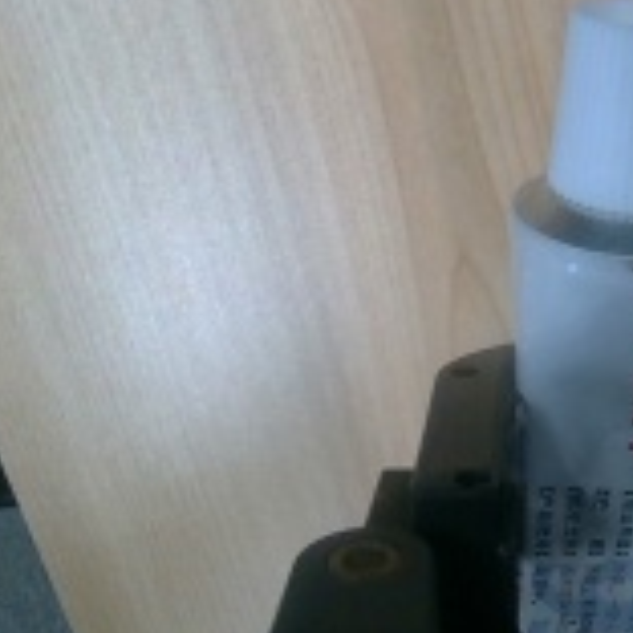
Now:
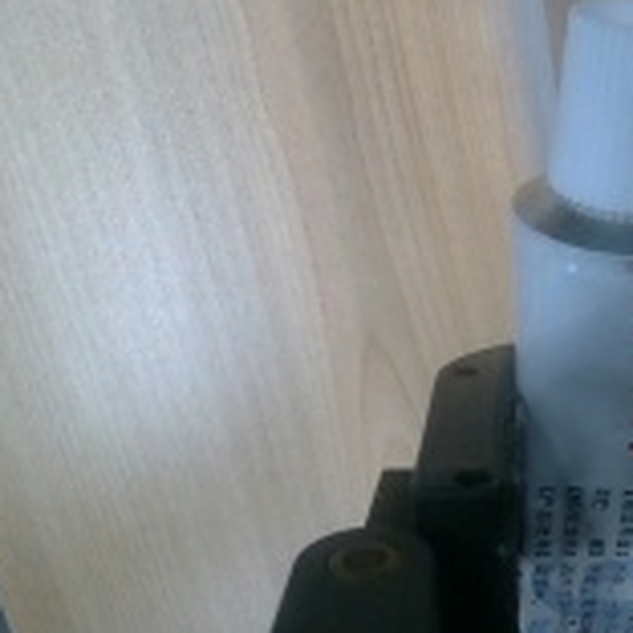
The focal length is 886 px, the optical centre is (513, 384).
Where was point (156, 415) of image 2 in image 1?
[217, 347]
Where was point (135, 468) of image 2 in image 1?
[194, 409]
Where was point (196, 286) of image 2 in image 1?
[262, 194]
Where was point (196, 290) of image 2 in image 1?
[262, 198]
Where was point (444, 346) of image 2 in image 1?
hidden
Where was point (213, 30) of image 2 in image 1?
out of view
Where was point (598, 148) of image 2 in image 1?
moved
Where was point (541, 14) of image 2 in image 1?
out of view
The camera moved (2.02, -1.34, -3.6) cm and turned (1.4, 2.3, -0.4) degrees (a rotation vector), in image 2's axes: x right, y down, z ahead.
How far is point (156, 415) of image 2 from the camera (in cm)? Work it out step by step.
In image 1: (217, 347)
Lens distortion: small
With the camera's turn undone = (217, 347) rotated by (-1.4, -2.3, 0.4) degrees = (177, 366)
Parallax in y = 366 - 415 = -49 px
Pixels from centre = 366 - 384 = -18 px
Depth = (focal length × move down - pixels from centre × move ahead) / parallax = (886 × (-1.34) - (-18) × (-3.6)) / (-49) = (-1187.24 - 64.8) / (-49) = -1252.04 / (-49) = 25.6 cm
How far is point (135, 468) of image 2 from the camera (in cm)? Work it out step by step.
In image 1: (194, 409)
Lens distortion: small
With the camera's turn undone = (194, 409) rotated by (-1.4, -2.3, 0.4) degrees = (153, 429)
Parallax in y = 429 - 468 = -39 px
Pixels from centre = 429 - 384 = 45 px
Depth = (focal length × move down - pixels from centre × move ahead) / parallax = (886 × (-1.34) - 45 × (-3.6)) / (-39) = (-1187.24 - (-162)) / (-39) = -1025.24 / (-39) = 26.3 cm
